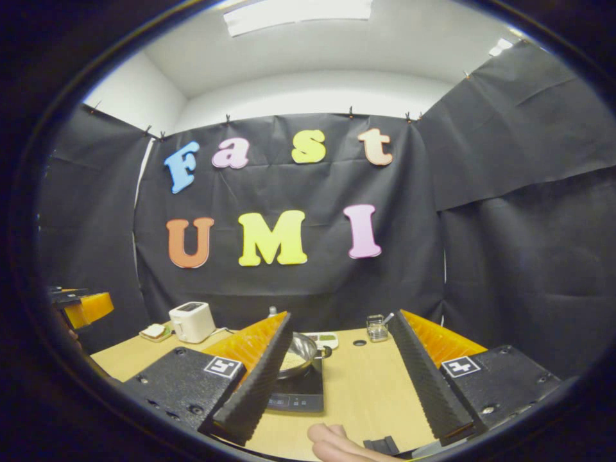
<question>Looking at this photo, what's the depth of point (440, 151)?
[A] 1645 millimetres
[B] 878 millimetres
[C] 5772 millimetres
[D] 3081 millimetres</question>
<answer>B</answer>
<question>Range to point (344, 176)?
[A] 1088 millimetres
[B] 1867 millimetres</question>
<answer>A</answer>
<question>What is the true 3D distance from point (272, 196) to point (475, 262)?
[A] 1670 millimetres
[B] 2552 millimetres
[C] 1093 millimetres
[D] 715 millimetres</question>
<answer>C</answer>
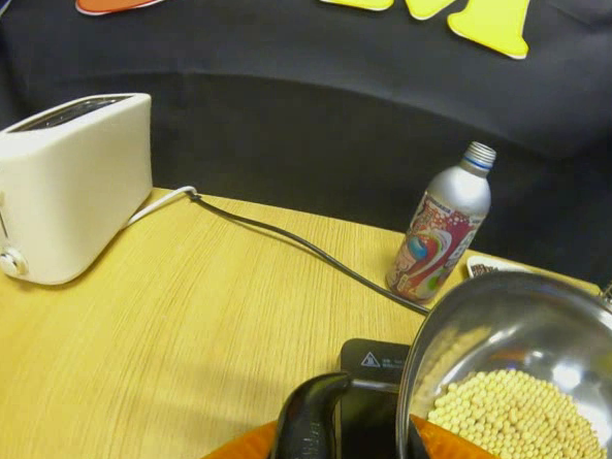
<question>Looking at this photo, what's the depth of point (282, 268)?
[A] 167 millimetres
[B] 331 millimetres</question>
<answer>B</answer>
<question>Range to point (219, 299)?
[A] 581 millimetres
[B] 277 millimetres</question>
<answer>B</answer>
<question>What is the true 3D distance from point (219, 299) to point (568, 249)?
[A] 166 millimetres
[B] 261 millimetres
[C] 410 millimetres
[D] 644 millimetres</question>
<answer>D</answer>
